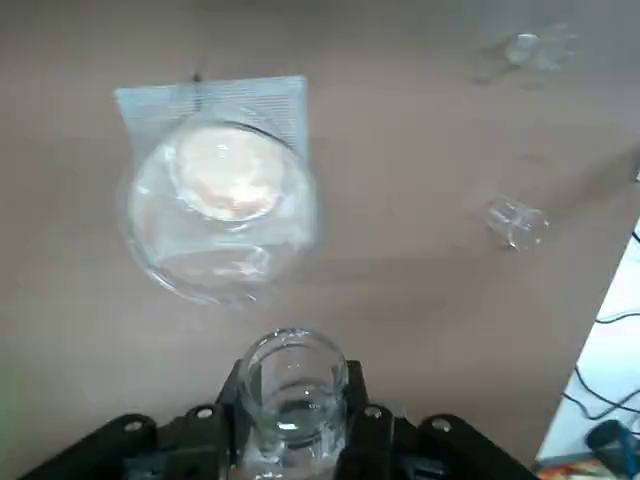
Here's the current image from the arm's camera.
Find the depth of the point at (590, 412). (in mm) 740 mm
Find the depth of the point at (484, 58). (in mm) 415 mm
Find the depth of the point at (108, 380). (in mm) 501 mm
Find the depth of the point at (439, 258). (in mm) 515 mm
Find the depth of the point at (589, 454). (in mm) 801 mm
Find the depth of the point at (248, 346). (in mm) 519 mm
